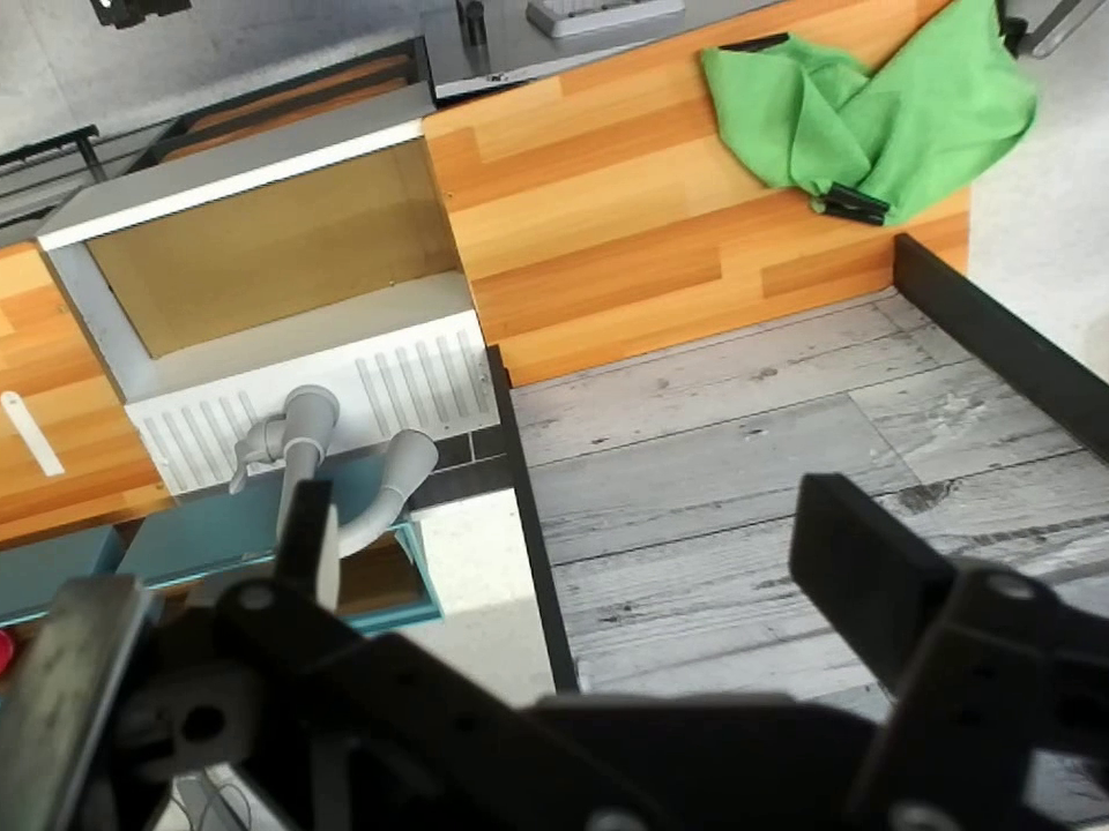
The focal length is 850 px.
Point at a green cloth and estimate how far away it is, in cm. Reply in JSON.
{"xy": [912, 121], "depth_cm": 64.0}
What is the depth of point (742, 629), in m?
0.496
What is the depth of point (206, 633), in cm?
11.2
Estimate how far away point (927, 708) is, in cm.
8.6
